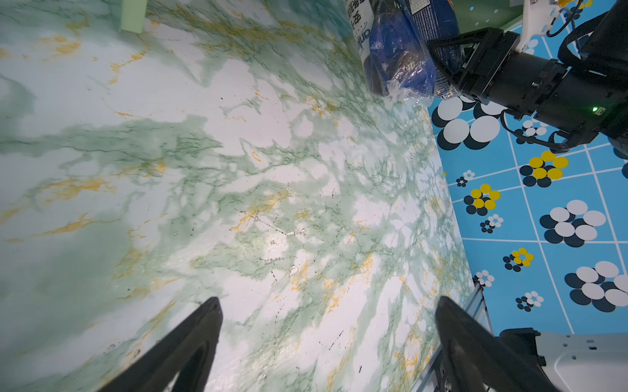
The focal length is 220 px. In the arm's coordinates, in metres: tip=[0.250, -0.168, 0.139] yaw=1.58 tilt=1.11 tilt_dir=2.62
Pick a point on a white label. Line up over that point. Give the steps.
White label: at (358, 15)
Going straight down, the gripper lands at: (213, 298)
Error right in the picture ≈ 0.019 m
Error up in the picture ≈ 0.191 m
Picture right, in the arm's axes = (cos(yaw), sin(yaw)) = (cos(1.58), sin(1.58)) = (-0.009, 1.000)
Picture up, in the arm's axes = (-sin(yaw), cos(yaw)) = (-1.000, -0.009)
Move = error right * picture right + error up * picture up = 0.019 * (-0.009, 1.000) + 0.191 * (-1.000, -0.009) = (-0.191, 0.017) m
Target = tip + move = (0.250, -0.168) + (-0.191, 0.017) = (0.059, -0.151) m
Distance to move = sqrt((-0.191)^2 + 0.017^2) = 0.192 m
Lined up before the move (within 0.02 m)? 0.192 >= 0.02, so no
